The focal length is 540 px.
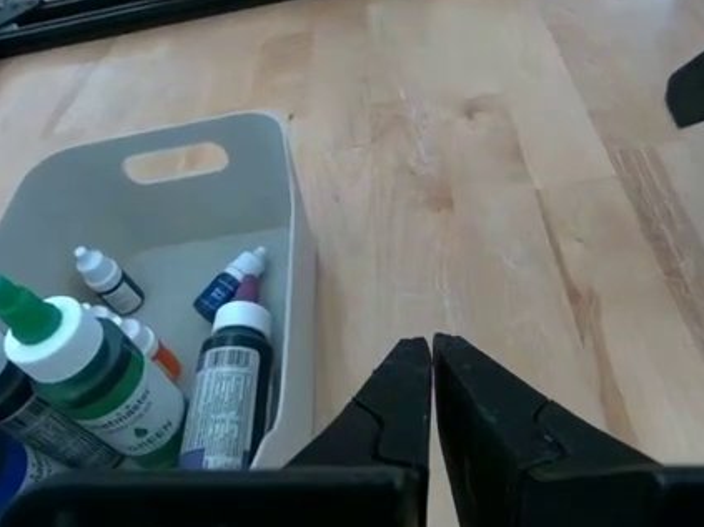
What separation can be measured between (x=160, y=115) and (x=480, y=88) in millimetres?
253

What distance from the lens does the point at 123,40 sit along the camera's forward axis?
1.772 feet

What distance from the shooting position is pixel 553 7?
1.373 ft

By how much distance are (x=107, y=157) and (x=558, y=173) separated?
0.250m

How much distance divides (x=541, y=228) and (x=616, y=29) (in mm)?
204

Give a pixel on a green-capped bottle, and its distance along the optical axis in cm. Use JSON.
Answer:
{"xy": [89, 373], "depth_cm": 19.2}

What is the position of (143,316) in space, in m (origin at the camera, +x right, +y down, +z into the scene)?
(-0.115, 0.029, 0.304)

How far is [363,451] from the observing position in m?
0.062

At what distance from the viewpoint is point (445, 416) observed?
9.3 cm

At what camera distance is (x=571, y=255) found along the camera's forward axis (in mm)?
272

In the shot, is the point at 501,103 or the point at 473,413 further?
the point at 501,103

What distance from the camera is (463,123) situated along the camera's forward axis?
35.4cm

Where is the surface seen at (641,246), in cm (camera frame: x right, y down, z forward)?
(14.7, -0.8, 26.6)

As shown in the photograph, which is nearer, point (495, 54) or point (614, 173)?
point (614, 173)

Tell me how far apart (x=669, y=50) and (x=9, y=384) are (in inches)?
16.60

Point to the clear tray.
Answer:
(198, 200)

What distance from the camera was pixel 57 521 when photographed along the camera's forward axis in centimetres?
3.7

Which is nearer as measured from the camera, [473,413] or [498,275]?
[473,413]

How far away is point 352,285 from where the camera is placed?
292 mm
